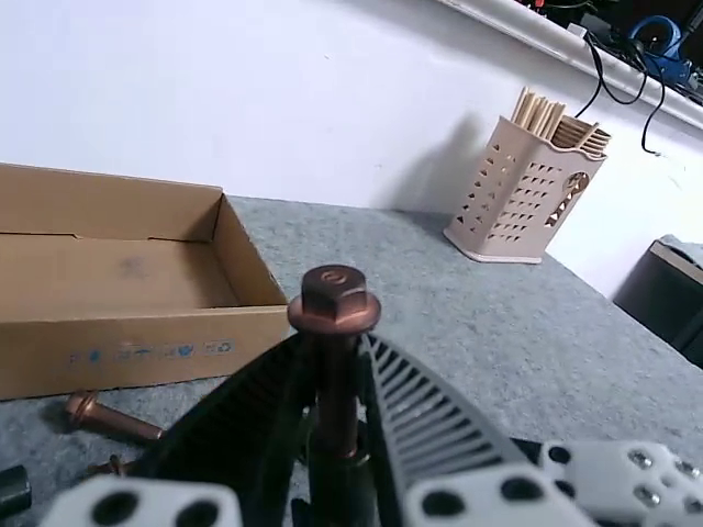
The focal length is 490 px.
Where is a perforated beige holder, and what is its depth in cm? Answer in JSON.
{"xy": [528, 181], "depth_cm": 55.3}
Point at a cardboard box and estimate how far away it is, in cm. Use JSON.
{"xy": [137, 282], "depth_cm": 33.6}
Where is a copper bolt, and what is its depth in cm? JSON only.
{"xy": [86, 412], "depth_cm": 23.3}
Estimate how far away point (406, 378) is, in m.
0.104
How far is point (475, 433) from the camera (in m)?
0.091
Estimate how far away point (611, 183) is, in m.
0.829
